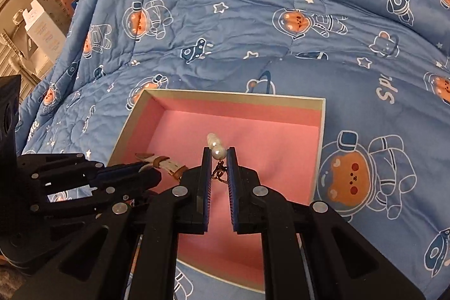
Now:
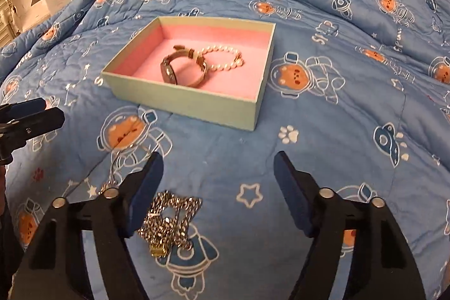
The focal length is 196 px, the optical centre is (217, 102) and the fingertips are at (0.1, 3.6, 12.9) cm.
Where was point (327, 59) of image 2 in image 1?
[398, 139]
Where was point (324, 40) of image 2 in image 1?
[394, 94]
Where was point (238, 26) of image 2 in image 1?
[271, 103]
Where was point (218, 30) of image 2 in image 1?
[242, 105]
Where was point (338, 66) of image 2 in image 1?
[410, 149]
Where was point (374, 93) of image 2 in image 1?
[445, 187]
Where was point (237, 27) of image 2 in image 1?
[271, 104]
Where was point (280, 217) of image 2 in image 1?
out of view
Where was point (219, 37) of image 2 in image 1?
[245, 112]
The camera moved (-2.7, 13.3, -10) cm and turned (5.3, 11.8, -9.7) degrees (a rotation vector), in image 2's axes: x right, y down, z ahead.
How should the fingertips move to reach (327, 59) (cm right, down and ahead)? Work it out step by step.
In image 1: (398, 139)
Lens distortion: too large to triangulate
Estimated depth ≈ 24.7 cm
Right of the camera ≈ 15.9 cm
Down from the camera ≈ -6.1 cm
From the fingertips = (right, down, depth) - fingertips = (15.9, -6.1, 24.7) - (0.1, 3.6, 12.9) = (15.8, -9.7, 11.8) cm
Would the fingertips close on that exact spot? no
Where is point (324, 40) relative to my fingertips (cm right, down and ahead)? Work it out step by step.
In image 1: (394, 94)
Lens distortion: too large to triangulate
Estimated depth ≈ 27.2 cm
Right of the camera ≈ 17.4 cm
Down from the camera ≈ -9.9 cm
From the fingertips = (right, down, depth) - fingertips = (17.4, -9.9, 27.2) - (0.1, 3.6, 12.9) = (17.3, -13.5, 14.3) cm
Would the fingertips close on that exact spot? no
